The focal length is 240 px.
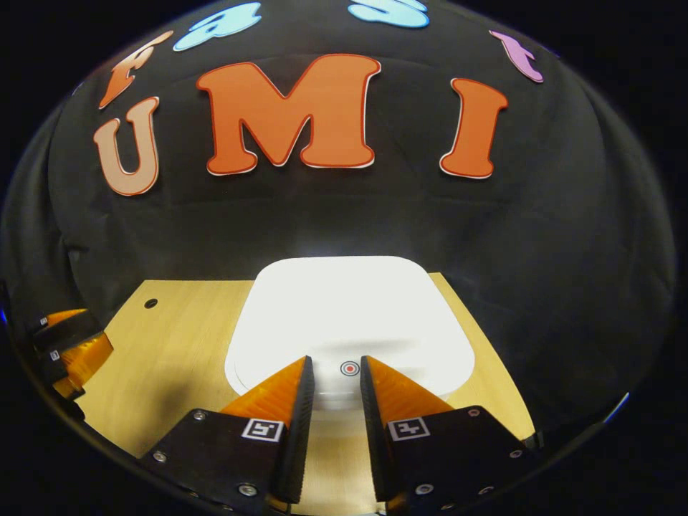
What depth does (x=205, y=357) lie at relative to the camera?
15.78 inches

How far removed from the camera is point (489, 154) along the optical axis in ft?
1.325

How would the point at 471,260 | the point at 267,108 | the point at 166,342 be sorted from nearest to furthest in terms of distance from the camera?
the point at 267,108 → the point at 166,342 → the point at 471,260

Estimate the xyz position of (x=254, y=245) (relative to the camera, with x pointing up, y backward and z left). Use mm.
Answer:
(38, -564, 234)

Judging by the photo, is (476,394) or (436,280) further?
(436,280)

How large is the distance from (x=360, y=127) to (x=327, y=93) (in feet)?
0.327

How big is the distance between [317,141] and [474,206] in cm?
41.8

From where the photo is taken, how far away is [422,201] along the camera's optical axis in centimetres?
50.0

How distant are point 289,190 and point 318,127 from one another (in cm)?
16.5

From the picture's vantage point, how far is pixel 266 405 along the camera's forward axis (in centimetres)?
8.2

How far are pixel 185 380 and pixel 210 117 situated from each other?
2.045 feet

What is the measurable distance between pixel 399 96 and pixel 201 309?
753 millimetres

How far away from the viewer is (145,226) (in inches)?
18.69

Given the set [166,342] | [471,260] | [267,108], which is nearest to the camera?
[267,108]

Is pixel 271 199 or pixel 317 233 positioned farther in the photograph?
pixel 317 233

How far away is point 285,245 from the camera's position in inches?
22.52

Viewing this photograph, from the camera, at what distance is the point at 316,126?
0.361 meters

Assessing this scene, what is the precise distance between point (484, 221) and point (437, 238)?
0.504 ft

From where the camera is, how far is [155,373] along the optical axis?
0.320 metres

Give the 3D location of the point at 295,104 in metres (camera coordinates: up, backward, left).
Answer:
(0.320, -0.323, 0.084)

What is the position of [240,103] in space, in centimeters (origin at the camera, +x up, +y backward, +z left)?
(33.5, -30.2, 18.9)

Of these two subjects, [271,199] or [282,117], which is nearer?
[282,117]

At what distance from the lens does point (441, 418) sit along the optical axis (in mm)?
62
